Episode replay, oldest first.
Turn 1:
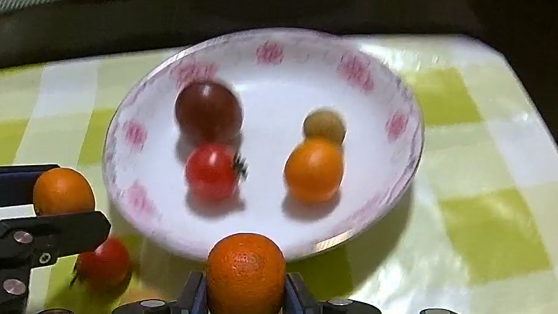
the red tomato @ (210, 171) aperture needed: 3.0 centimetres.
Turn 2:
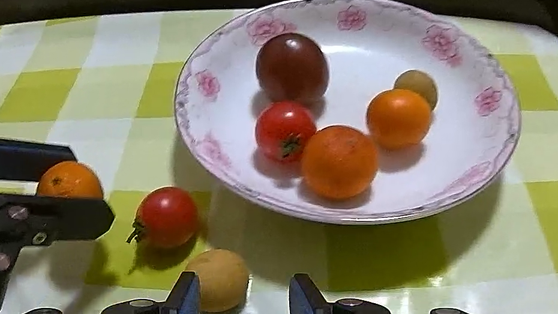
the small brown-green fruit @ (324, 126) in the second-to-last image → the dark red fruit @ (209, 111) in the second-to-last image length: 6.6 centimetres.
